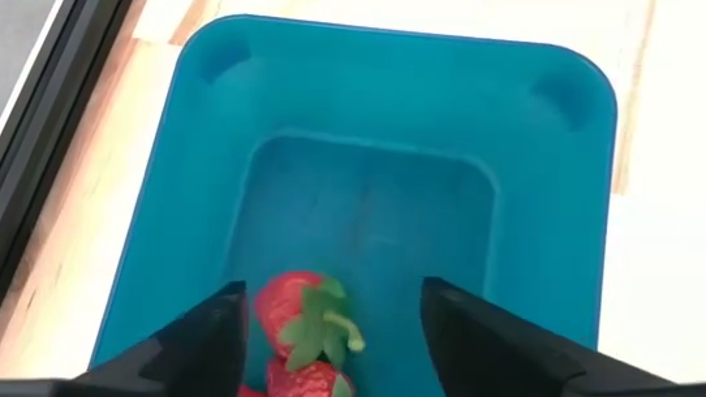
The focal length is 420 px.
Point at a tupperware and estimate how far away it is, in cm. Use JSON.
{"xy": [394, 142], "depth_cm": 18.0}
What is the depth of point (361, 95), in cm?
15.8
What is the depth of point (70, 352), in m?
0.183
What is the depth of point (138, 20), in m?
0.219
